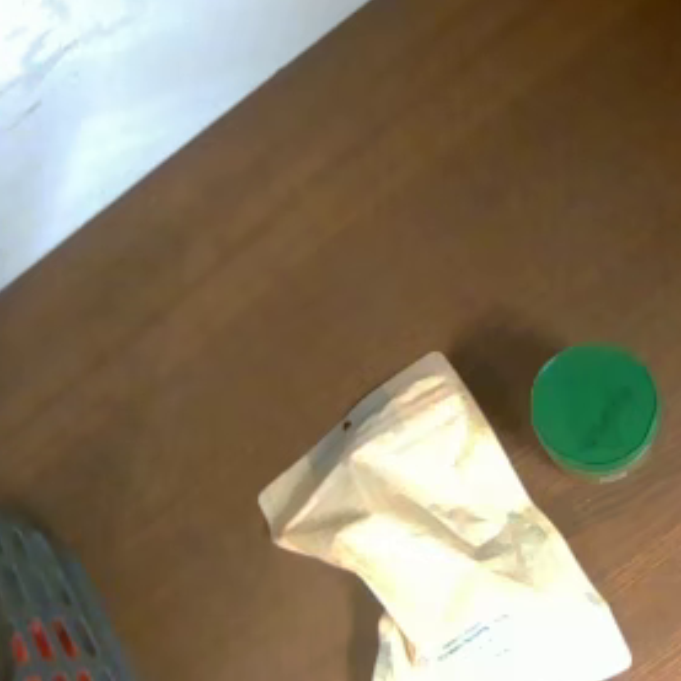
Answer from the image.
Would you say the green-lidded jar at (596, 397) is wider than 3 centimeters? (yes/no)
Yes.
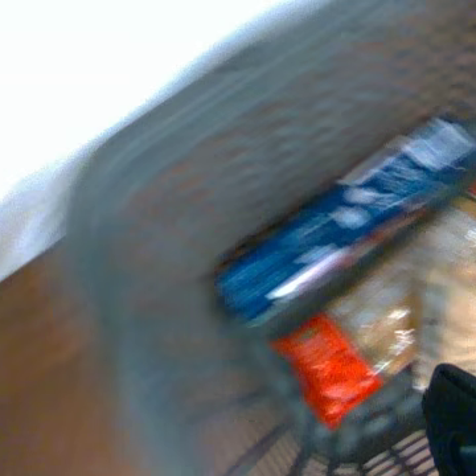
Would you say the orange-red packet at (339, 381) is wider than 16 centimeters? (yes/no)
No.
